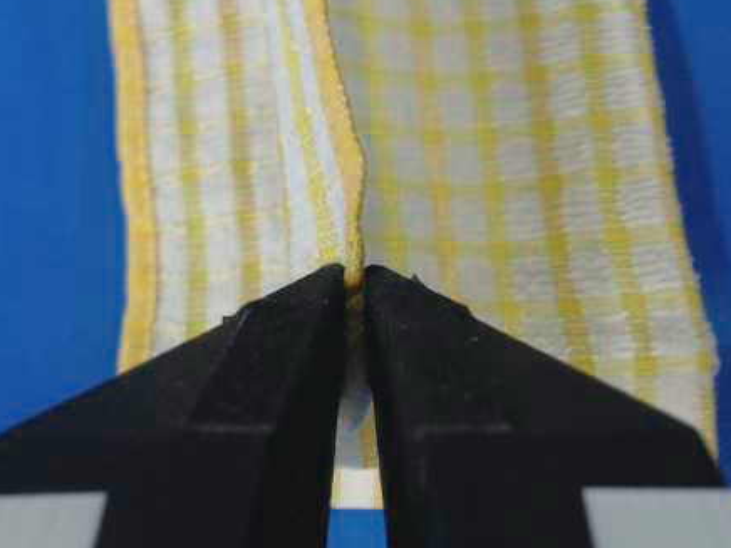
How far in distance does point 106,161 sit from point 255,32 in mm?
48

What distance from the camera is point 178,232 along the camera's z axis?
0.819 feet

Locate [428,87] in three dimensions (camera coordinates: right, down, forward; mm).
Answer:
(14, -41, 242)

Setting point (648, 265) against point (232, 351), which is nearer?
point (232, 351)

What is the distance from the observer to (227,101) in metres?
0.252

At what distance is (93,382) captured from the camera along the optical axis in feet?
0.825

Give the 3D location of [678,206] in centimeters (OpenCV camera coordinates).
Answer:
(6.6, -1.4, 22.9)

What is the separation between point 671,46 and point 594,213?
0.044m

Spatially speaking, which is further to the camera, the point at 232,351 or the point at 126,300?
the point at 126,300

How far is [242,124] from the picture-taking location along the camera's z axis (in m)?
0.250

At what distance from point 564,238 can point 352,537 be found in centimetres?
7.8

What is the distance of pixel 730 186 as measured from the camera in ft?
0.764

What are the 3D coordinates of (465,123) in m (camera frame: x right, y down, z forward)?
(0.022, -0.033, 0.240)

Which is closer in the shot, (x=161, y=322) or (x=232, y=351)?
(x=232, y=351)

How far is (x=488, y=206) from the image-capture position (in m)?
0.236

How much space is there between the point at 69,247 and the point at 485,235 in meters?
0.100

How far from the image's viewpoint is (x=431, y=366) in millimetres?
105

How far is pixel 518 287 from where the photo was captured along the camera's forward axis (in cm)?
23.1

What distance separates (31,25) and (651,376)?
17.4cm

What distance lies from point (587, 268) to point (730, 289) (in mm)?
30

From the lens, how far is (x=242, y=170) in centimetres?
24.8
